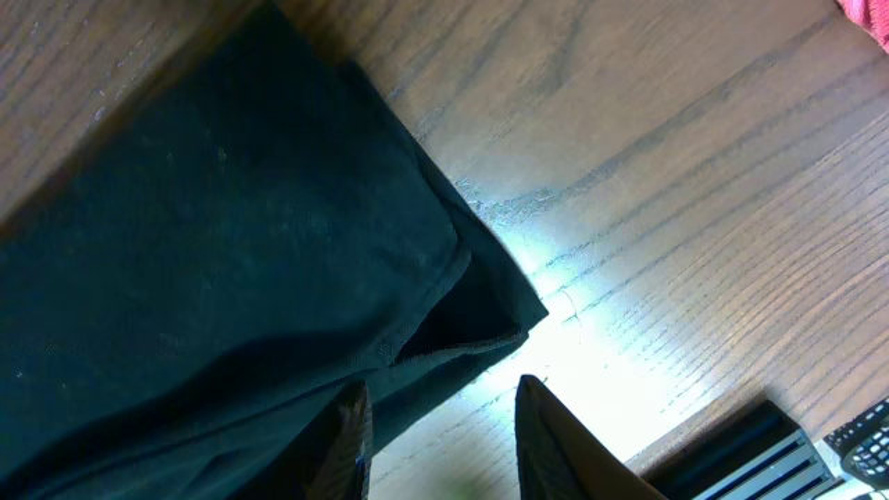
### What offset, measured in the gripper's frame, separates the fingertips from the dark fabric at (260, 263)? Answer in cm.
6.4 cm left, 0.0 cm up, 7.0 cm forward.

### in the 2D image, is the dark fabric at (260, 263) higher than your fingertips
Yes.

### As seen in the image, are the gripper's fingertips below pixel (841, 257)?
Yes.

